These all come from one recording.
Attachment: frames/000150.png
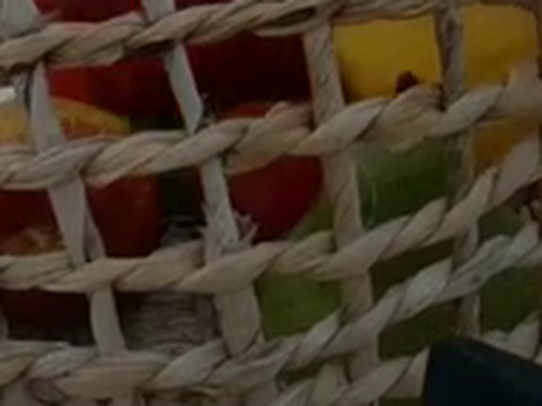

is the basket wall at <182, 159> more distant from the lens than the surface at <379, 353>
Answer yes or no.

No.

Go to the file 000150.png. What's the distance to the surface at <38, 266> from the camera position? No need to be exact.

~7 inches.

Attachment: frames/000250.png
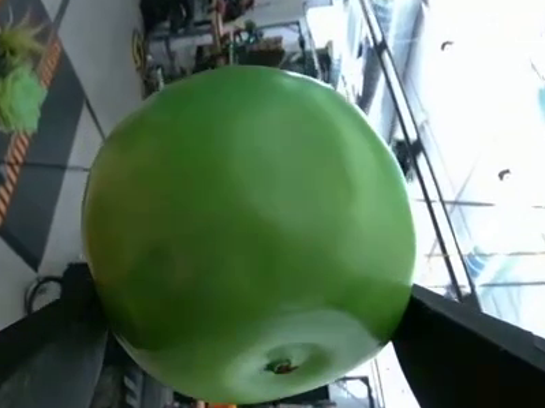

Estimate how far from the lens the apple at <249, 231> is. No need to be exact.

~3 inches.

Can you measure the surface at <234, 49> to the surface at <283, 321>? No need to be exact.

~213 inches.

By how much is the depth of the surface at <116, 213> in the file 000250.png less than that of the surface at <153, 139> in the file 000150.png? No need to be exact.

4 inches.

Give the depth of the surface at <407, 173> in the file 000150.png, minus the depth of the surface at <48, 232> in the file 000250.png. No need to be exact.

-87 inches.

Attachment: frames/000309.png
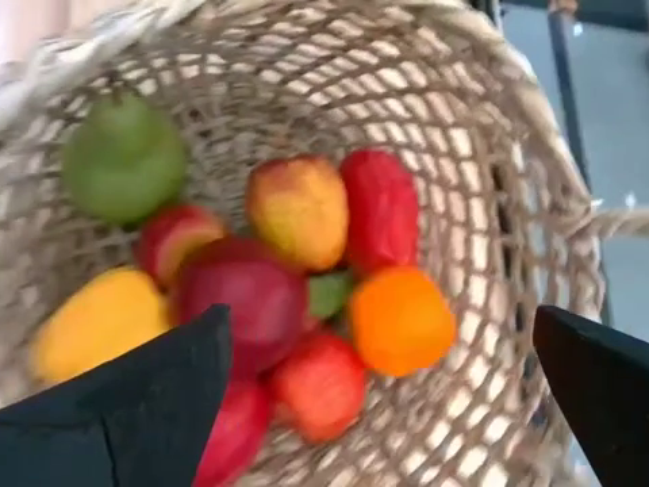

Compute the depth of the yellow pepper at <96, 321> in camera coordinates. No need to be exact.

~10 inches.

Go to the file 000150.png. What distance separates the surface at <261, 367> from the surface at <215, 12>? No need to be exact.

~3 inches.

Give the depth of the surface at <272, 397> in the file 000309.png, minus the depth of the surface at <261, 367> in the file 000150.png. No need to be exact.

3 inches.

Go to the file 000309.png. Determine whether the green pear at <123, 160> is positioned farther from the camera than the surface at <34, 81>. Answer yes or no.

Yes.

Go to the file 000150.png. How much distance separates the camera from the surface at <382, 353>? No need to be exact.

~8 inches.

